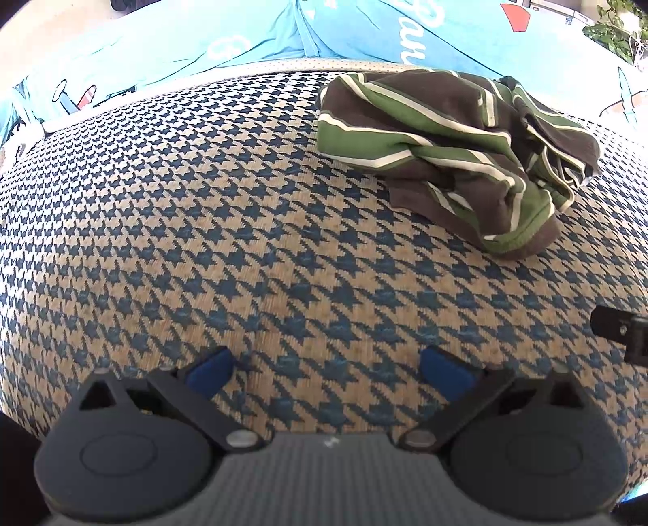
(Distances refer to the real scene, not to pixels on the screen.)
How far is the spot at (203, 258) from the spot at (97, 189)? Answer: Looks like 17.8 centimeters.
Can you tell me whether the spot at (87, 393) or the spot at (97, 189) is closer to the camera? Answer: The spot at (87, 393).
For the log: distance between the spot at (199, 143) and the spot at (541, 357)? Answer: ~31.9 centimeters
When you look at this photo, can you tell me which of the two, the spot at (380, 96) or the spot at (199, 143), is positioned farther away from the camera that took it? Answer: It's the spot at (199, 143).
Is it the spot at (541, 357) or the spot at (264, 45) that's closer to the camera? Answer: The spot at (541, 357), it seems.
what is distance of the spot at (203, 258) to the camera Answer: The spot at (203, 258) sits about 17.5 centimeters away.
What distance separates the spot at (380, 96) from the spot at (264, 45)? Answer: It's about 30.1 centimeters.
